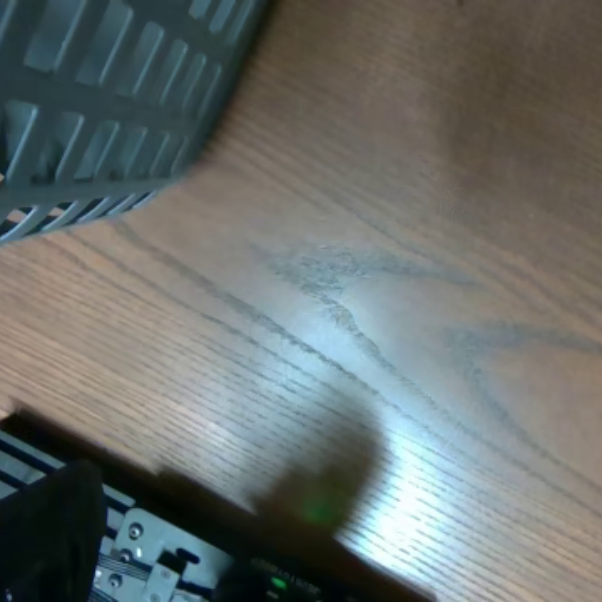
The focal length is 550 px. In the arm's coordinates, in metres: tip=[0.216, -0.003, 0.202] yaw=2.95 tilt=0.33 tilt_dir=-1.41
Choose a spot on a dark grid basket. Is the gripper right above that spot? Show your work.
Dark grid basket: pixel (19, 111)
Where the gripper would land: (402, 304)
Gap right in the picture ~ -0.103 m
Gap up in the picture ~ 0.076 m
Picture right, in the arm's axes = (cos(yaw), sin(yaw)) = (cos(2.95), sin(2.95)) = (-0.982, 0.190)
Picture up, in the arm's axes = (-sin(yaw), cos(yaw)) = (-0.190, -0.982)
Move = gap right * picture right + gap up * picture up = -0.103 * (-0.982, 0.190) + 0.076 * (-0.190, -0.982) = (0.087, -0.094) m
Target = tip + move = (0.216, -0.003) + (0.087, -0.094) = (0.303, -0.097) m
Distance to move = sqrt(0.087**2 + (-0.094)**2) = 0.128 m
Lined up (within 0.02 m)? 0.128 >= 0.02, so no
